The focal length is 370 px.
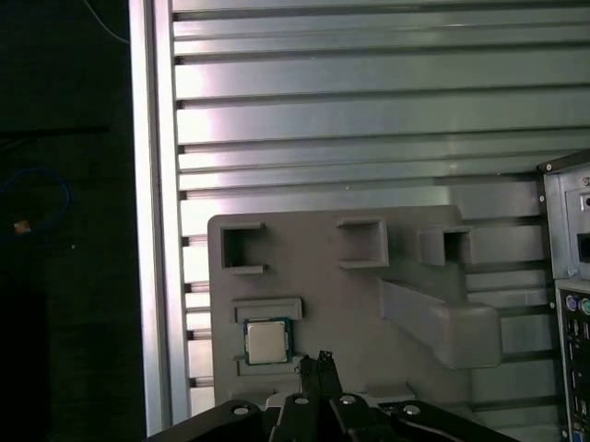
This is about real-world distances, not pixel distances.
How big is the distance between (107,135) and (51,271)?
1.521 ft

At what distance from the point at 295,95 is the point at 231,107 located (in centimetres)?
5.7

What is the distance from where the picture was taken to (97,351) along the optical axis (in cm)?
112.1

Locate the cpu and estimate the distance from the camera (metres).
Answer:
(268, 342), 0.290 metres

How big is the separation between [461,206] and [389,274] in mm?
90

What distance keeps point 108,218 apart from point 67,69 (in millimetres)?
512

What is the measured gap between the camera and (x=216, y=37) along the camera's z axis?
324 mm

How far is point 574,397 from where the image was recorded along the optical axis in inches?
11.74

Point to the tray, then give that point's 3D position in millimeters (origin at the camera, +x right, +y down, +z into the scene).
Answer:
[350,295], at (47, 59, 308)

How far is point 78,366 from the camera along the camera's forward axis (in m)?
1.115

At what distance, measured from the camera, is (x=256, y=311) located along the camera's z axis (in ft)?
0.968

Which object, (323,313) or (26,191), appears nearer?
(323,313)

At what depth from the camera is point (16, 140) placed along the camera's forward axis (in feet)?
3.406

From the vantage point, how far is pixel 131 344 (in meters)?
1.127

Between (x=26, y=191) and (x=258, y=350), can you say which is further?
(x=26, y=191)

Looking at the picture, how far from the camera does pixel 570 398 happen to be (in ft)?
0.992

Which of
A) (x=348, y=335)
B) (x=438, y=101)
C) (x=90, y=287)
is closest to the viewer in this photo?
(x=348, y=335)

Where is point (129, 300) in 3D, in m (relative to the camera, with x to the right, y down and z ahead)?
(-0.519, 0.236, 1.136)

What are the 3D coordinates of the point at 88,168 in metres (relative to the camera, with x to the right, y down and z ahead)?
(-0.661, -0.181, 1.158)
